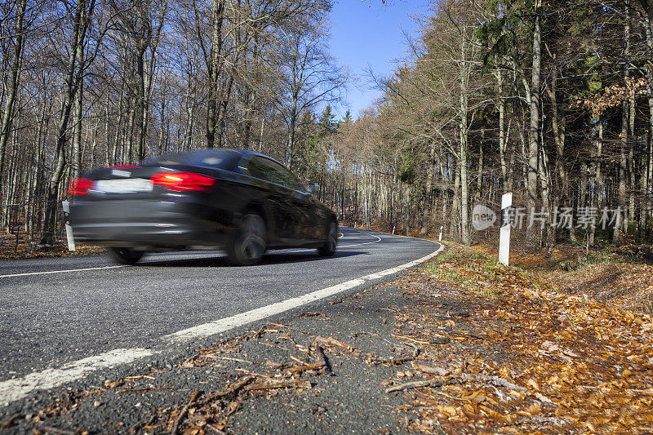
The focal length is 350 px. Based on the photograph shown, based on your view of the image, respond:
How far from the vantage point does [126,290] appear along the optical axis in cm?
311

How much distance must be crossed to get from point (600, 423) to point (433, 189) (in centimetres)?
3249

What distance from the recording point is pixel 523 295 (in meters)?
3.70

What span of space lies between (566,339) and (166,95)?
1718 centimetres

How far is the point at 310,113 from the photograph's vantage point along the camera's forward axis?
25922 mm

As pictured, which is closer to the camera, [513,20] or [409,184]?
[513,20]

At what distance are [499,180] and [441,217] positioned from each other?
8055 millimetres

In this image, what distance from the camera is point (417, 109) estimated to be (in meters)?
19.7

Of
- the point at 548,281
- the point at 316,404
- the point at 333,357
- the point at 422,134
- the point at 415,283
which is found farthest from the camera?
the point at 422,134

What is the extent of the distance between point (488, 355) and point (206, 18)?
15.7 metres

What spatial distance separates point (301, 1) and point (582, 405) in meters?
14.6

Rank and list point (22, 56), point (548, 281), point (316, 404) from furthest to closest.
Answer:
point (22, 56), point (548, 281), point (316, 404)

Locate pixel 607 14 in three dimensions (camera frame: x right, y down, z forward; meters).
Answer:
(7.65, -5.53, 9.62)

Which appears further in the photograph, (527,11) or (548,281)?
(527,11)

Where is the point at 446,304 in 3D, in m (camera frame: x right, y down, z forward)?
(1.02, 0.74, 3.00)

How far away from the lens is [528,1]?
13.2m

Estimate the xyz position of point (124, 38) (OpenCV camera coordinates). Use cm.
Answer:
(-814, -720, 1426)

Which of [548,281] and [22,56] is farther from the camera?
[22,56]

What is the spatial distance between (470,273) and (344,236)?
60.7 feet

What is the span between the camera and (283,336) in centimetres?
190

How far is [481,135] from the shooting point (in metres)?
23.0

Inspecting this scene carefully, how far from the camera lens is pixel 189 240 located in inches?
180

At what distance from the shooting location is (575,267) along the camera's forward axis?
8.29 meters
